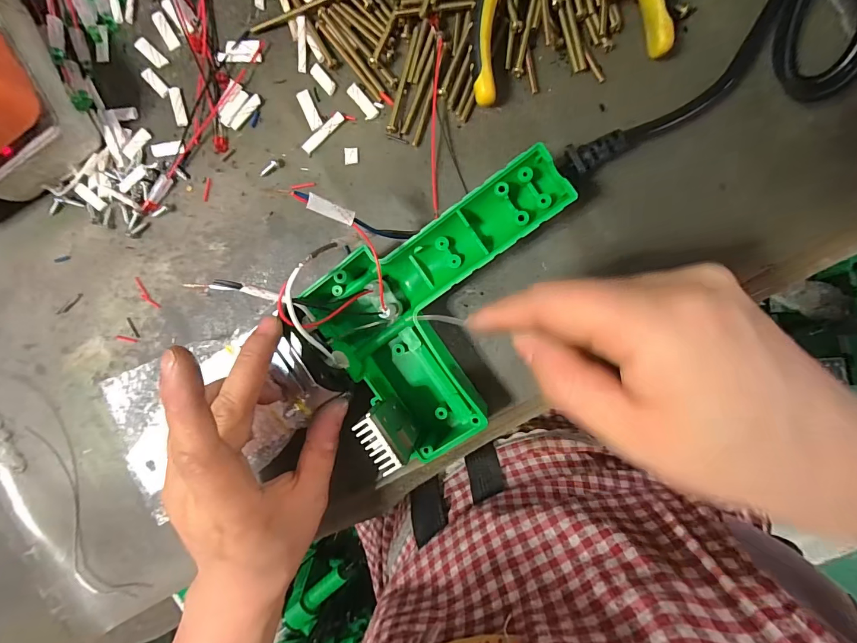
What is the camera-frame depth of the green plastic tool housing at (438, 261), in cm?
20.6
